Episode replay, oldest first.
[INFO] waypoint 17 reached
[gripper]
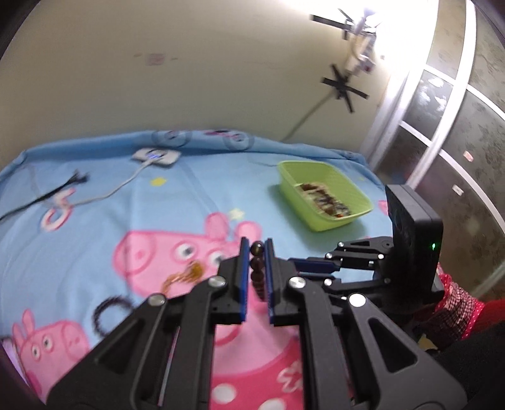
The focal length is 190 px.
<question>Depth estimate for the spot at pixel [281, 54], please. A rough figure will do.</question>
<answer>Looking through the camera, the spot at pixel [281, 54] is about 0.36 metres away.</answer>
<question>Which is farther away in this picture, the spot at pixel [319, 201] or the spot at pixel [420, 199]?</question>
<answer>Of the spot at pixel [319, 201] and the spot at pixel [420, 199], the one with the larger depth is the spot at pixel [319, 201].</answer>
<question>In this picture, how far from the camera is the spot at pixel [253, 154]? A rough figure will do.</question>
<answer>The distance between the lens and the spot at pixel [253, 154] is 0.47 metres.</answer>
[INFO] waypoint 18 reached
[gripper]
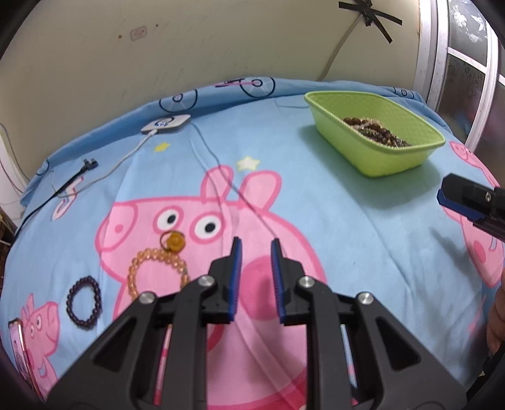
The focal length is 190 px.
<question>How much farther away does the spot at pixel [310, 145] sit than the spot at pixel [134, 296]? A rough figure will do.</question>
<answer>The spot at pixel [310, 145] sits deeper in the scene than the spot at pixel [134, 296], by 0.12 metres.</answer>
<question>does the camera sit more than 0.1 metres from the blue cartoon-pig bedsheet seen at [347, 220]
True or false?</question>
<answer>True.</answer>
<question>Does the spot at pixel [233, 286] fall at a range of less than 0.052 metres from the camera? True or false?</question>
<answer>False.</answer>
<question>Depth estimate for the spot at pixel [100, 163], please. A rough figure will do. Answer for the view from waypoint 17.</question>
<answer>The camera is separated from the spot at pixel [100, 163] by 0.30 metres.</answer>
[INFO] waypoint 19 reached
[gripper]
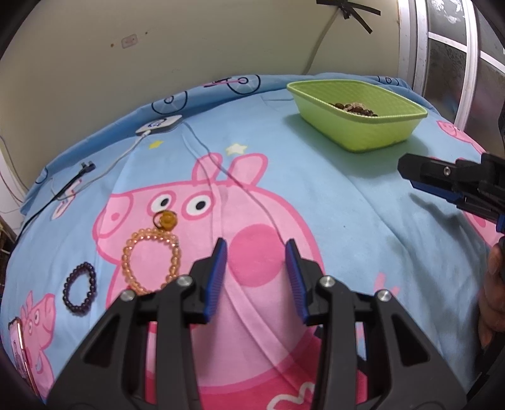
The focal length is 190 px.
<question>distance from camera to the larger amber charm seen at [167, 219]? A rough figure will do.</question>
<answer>The larger amber charm seen at [167, 219] is at a depth of 0.16 metres.</answer>
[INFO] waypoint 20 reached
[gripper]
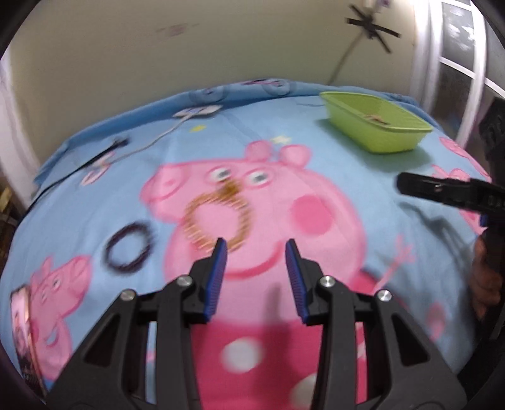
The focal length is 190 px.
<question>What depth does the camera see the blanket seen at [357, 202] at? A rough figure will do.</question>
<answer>Measured from the camera, the blanket seen at [357, 202] is 0.18 metres away.</answer>
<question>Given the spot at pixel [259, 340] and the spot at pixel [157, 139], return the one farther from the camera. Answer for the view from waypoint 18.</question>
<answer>Between the spot at pixel [259, 340] and the spot at pixel [157, 139], the more distant from the lens is the spot at pixel [157, 139].</answer>
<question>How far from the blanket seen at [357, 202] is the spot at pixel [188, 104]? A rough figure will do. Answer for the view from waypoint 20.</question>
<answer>As the crow flies, the spot at pixel [188, 104] to the blanket seen at [357, 202] is 0.39 metres.</answer>
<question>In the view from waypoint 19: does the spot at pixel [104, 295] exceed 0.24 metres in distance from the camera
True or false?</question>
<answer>False.</answer>
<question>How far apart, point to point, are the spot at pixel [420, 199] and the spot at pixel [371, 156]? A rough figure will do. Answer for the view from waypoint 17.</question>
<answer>distance from the spot at pixel [420, 199] to the spot at pixel [371, 156] is roughly 0.70 metres</answer>
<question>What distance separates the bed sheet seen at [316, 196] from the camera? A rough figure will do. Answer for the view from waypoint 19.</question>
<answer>The z-distance from the camera to the bed sheet seen at [316, 196] is 0.16 metres.</answer>
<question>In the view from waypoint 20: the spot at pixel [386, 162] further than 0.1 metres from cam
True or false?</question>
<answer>True.</answer>
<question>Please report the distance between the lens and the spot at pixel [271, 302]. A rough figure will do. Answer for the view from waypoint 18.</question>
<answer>The camera is separated from the spot at pixel [271, 302] by 0.12 metres.</answer>
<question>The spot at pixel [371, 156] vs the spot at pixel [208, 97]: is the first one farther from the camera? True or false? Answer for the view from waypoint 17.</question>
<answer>True.</answer>
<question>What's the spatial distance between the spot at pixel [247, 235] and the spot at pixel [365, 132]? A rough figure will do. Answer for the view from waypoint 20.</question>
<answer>The distance of the spot at pixel [247, 235] from the spot at pixel [365, 132] is about 0.21 metres.</answer>
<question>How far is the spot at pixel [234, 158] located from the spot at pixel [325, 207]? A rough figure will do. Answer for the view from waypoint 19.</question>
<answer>In the real scene, the spot at pixel [234, 158] and the spot at pixel [325, 207] are separated by 0.12 metres, point to point.</answer>
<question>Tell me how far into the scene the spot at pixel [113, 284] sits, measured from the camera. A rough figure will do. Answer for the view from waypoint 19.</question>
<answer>The image puts the spot at pixel [113, 284] at a depth of 0.12 metres.</answer>
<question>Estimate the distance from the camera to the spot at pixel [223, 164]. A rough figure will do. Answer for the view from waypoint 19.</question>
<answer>The range from the camera to the spot at pixel [223, 164] is 0.21 metres.</answer>
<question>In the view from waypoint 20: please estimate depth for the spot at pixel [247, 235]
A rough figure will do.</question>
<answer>Along the camera's viewing axis, the spot at pixel [247, 235] is 0.16 metres out.</answer>
